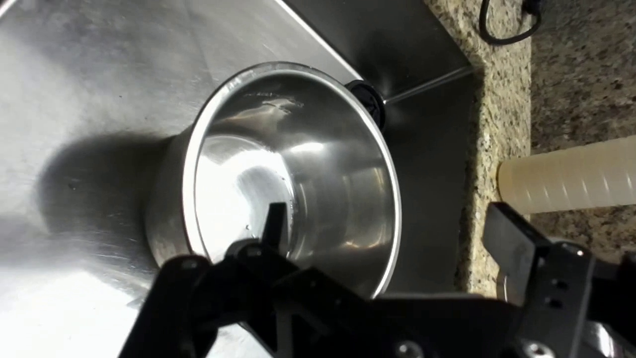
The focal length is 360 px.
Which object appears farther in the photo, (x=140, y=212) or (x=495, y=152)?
(x=495, y=152)

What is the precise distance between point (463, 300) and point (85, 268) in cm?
27.5

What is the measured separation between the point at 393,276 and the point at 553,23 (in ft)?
1.511

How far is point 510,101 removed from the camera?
456 millimetres

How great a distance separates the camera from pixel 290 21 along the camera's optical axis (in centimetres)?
44.1

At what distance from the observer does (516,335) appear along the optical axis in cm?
7.3

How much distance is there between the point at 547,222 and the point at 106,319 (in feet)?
1.490

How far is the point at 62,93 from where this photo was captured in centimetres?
27.5

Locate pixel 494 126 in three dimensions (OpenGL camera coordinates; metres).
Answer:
(0.195, 0.060, -0.410)

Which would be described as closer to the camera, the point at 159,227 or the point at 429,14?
the point at 159,227

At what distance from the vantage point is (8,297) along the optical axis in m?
0.239

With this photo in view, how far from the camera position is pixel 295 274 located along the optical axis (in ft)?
0.317

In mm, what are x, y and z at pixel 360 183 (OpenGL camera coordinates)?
(38, -4, -340)

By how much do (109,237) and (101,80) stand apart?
12.7cm

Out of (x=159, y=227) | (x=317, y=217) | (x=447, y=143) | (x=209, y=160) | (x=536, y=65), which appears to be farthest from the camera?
(x=536, y=65)

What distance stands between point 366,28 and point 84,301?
0.393 metres

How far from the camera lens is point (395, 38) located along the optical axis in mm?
438

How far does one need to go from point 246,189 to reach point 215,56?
0.453ft

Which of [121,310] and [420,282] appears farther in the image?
[420,282]

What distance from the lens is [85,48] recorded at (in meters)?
0.290

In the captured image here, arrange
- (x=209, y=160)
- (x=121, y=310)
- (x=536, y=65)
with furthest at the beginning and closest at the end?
1. (x=536, y=65)
2. (x=209, y=160)
3. (x=121, y=310)

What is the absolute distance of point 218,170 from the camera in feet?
1.161

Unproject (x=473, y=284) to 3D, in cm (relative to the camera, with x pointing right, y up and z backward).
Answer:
(13.5, -9.3, -32.2)
